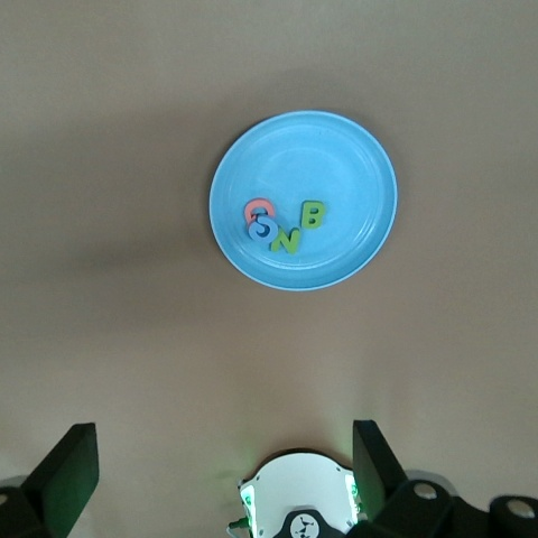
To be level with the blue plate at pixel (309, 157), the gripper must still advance 0.31 m.
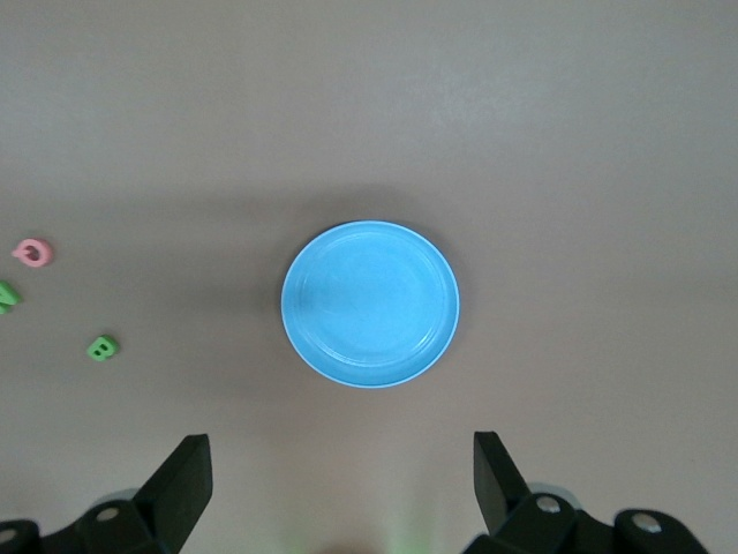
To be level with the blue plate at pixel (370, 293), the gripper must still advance 0.35 m.
